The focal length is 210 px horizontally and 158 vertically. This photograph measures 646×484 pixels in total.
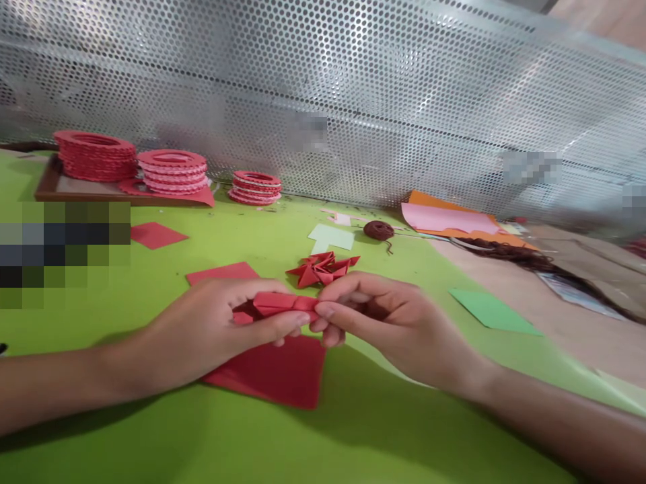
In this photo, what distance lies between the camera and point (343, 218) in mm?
524

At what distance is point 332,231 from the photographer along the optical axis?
1.403 ft

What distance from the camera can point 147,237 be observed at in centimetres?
24.6

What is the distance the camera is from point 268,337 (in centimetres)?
11.9

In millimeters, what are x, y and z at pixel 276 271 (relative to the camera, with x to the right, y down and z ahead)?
(-59, 50, 264)

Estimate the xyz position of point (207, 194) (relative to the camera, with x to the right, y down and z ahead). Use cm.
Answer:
(-23.5, -12.9, 39.6)

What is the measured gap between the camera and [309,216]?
485 millimetres

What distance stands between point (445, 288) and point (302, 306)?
28.2 centimetres

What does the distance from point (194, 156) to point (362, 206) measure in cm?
49.4

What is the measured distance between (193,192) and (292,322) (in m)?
0.39

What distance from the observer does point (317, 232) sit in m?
0.40

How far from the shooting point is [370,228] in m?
0.43

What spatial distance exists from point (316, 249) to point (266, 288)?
222 millimetres

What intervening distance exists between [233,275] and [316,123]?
140.0 cm

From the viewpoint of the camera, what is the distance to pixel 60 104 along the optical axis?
991 mm

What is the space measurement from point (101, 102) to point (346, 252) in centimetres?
185.8

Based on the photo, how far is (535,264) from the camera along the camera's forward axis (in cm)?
57.8

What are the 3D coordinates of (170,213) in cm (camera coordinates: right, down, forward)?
(-25.9, -6.4, 31.8)
